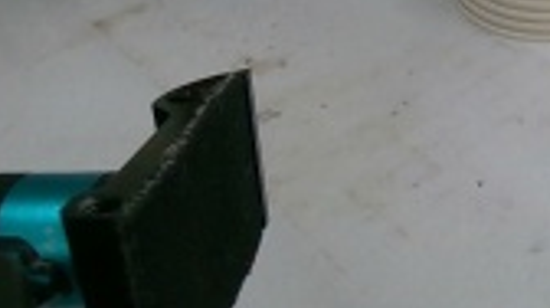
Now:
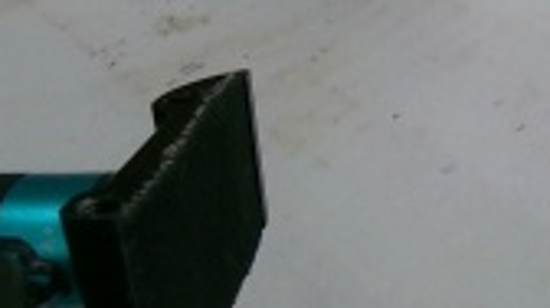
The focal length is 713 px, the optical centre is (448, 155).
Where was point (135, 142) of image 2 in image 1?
hidden
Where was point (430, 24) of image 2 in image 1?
[515, 81]
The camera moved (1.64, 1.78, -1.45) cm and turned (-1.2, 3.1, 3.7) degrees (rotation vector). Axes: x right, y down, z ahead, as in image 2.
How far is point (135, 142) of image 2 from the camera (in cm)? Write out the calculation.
Same point in image 1: hidden, so can't triangulate
Depth ≈ 24.3 cm
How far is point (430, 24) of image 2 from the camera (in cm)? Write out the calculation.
Same point in image 1: (515, 81)
Lens distortion: small
Corrected for the turn = (515, 81) rotated by (1.2, -3.1, -3.7) degrees = (471, 63)
Shift in x = 471 - 430 = 41 px
Pixels from centre = 471 - 448 = 23 px
Depth = (focal length * move right - pixels from centre * move ahead) / shift = (713 * 1.64 - 23 * (-1.45)) / 41 = (1169.32 - (-33.35)) / 41 = 1202.67 / 41 = 29.3 cm
